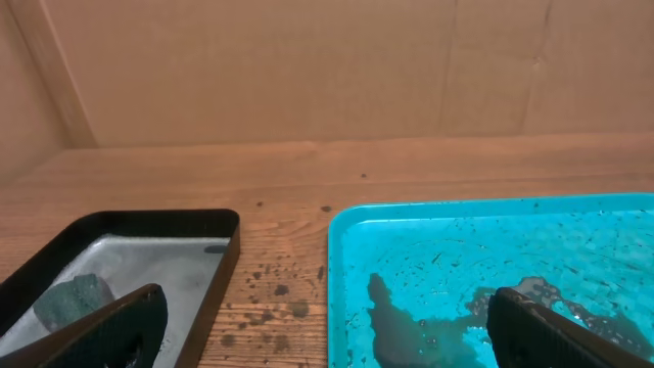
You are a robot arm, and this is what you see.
forward end effector travel left to the blue plate at column 425, row 256:
20 cm
sideways alignment to the blue plate at column 425, row 256:
Right 10 cm
